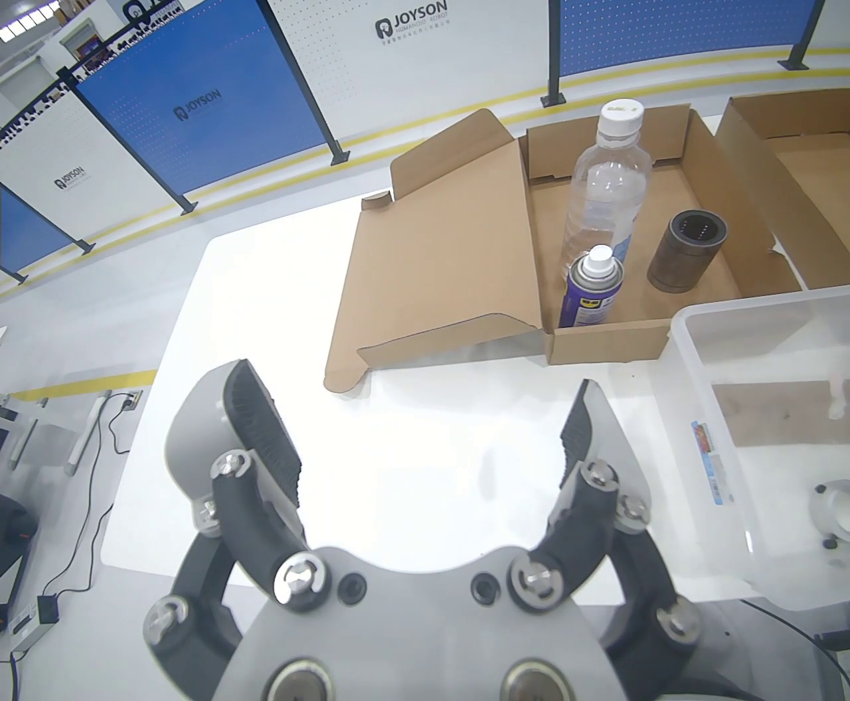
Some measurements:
Which image half, right or left, should the arm drop a lid in so it shares a side with the white cap located at column 621, row 117?
right
If a list named the dark cylinder located at column 694, row 234 as the compact one and the white cap located at column 621, row 117 as the bulky one, would the list contain an error?
yes
If a camera held a short fixed distance away must tile images to capture a whole object, which of the white cap located at column 621, row 117 or the dark cylinder located at column 694, row 234 would need fewer tiles?
the white cap
